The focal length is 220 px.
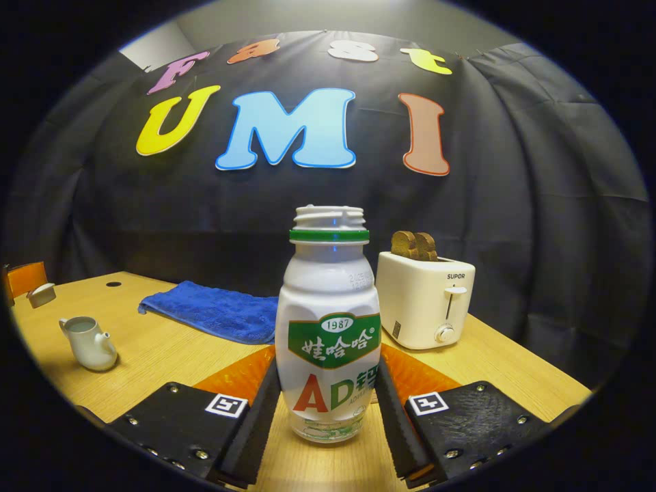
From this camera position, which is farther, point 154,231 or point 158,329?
point 154,231

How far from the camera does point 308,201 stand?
494 mm

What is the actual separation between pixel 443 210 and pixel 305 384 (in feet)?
1.863

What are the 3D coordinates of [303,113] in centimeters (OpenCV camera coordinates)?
(-6.4, -39.6, 47.1)

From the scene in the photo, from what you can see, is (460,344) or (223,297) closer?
(460,344)

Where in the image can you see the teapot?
(89, 343)

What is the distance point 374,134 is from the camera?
0.487 m

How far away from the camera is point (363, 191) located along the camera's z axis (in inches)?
19.62

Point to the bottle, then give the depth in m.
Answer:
(329,321), 0.085 m

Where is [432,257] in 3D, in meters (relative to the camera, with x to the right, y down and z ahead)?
(0.186, 0.023, 0.355)

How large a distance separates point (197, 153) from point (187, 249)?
308mm

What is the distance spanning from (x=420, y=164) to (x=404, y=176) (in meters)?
0.071

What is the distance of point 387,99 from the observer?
485 mm

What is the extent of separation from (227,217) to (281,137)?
265 mm

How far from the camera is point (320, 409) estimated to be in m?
0.089

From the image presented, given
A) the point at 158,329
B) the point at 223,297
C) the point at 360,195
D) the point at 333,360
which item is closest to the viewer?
the point at 333,360

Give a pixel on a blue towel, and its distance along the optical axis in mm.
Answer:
[214,312], 344 mm

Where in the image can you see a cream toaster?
(425, 301)

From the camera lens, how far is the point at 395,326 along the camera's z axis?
32.9 centimetres

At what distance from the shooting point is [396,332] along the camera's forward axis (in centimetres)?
32.3

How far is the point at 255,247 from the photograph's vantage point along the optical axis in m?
0.507
